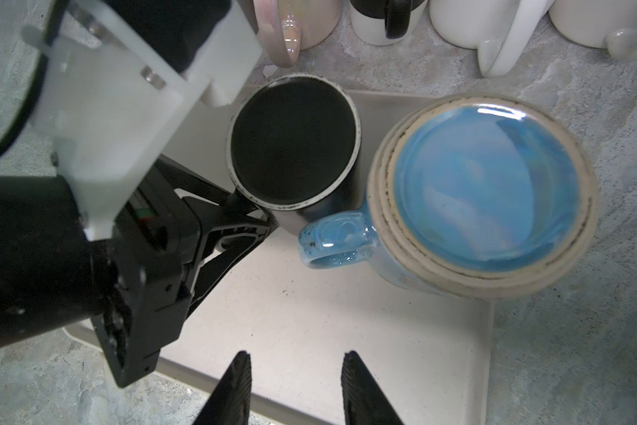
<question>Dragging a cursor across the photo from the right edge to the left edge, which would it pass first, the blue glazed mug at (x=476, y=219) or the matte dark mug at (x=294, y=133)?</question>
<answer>the blue glazed mug</answer>
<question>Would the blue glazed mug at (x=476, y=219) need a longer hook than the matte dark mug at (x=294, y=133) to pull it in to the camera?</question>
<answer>no</answer>
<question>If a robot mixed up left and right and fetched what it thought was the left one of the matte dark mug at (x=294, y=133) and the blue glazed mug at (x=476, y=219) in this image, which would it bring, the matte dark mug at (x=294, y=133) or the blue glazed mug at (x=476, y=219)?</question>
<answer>the blue glazed mug</answer>
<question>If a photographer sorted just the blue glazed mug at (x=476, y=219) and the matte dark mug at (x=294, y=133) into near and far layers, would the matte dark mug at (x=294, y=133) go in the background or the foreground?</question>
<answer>the background</answer>
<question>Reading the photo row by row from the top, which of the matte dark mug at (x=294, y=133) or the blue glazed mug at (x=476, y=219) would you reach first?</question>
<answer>the matte dark mug</answer>
